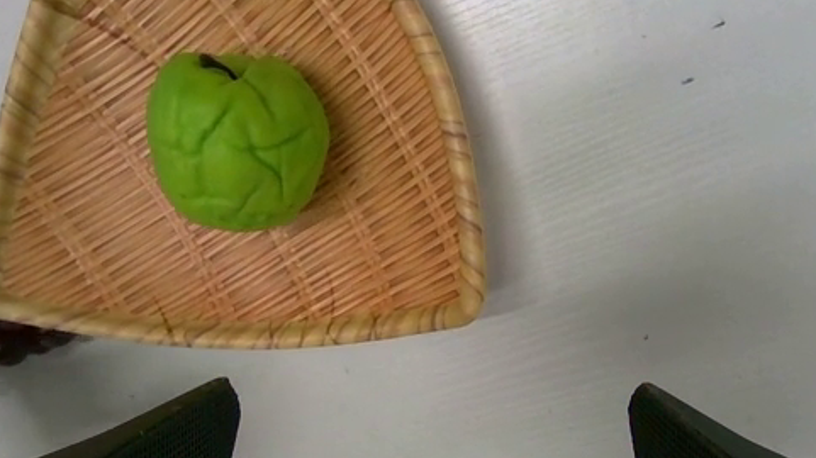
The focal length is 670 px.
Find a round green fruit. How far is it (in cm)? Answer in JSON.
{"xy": [240, 138], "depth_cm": 23.3}
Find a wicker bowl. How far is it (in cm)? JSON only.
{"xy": [379, 192], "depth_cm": 28.4}
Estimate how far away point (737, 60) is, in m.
0.247
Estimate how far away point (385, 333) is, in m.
0.279
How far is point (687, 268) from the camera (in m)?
0.278
